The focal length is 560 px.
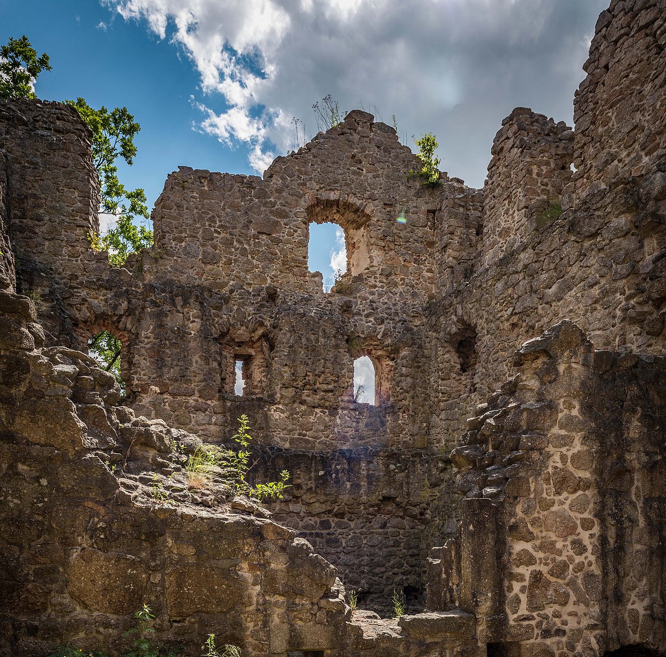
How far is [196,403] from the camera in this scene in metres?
10.3

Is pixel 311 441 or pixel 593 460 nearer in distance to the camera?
pixel 593 460

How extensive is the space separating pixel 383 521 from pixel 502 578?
18.7ft

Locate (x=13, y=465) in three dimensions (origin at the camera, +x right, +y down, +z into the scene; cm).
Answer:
(-260, 111, 459)

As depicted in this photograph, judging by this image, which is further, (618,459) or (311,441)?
(311,441)

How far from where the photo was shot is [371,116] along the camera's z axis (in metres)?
13.1

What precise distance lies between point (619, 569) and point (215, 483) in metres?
3.83

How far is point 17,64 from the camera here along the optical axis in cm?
1533

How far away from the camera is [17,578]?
446 cm

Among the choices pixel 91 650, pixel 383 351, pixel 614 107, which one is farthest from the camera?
pixel 383 351

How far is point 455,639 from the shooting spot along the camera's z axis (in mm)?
4977

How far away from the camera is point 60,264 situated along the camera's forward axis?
1045 cm

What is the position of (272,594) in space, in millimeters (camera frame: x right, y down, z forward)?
(-514, 2256, 4781)

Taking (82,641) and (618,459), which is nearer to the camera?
(82,641)

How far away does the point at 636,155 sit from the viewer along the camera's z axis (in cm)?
742

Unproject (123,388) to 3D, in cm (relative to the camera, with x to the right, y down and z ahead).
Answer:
(-463, 133, 1245)

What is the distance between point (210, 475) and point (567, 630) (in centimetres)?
360

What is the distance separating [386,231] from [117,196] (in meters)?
9.41

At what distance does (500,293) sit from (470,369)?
2.19m

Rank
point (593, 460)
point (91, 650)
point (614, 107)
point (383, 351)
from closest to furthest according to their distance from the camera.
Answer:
point (91, 650) → point (593, 460) → point (614, 107) → point (383, 351)

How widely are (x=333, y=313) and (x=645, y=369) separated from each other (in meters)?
6.96

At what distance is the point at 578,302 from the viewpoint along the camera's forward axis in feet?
24.2

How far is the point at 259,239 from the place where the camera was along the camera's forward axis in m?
11.8
